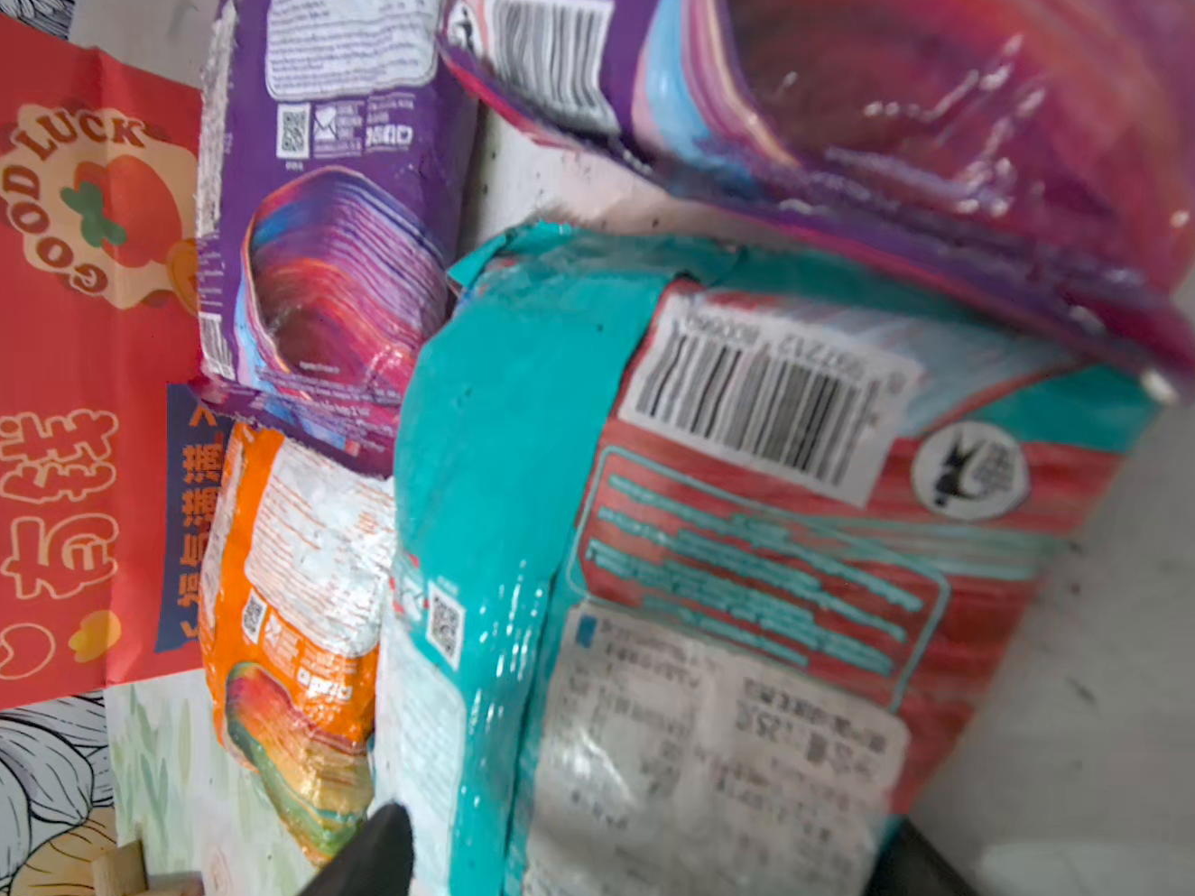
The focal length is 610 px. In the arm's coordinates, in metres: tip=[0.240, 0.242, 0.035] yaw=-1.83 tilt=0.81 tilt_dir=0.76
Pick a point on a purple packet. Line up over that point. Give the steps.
Purple packet: pixel (338, 115)
Going straight down, the gripper lands at: (624, 840)
Gap right in the picture ≈ -0.089 m
Gap up in the picture ≈ 0.129 m
Picture right, in the arm's axes = (cos(yaw), sin(yaw)) = (cos(-1.83), sin(-1.83)) = (-0.256, -0.967)
Picture up, in the arm's axes = (-sin(yaw), cos(yaw)) = (0.967, -0.256)
Move = gap right * picture right + gap up * picture up = -0.089 * (-0.256, -0.967) + 0.129 * (0.967, -0.256) = (0.148, 0.053) m
Goal = tip + move = (0.240, 0.242) + (0.148, 0.053) = (0.388, 0.295) m
Distance to move = sqrt(0.148^2 + 0.053^2) = 0.157 m
Lined up already (within 0.02 m)? 0.157 >= 0.02, so no
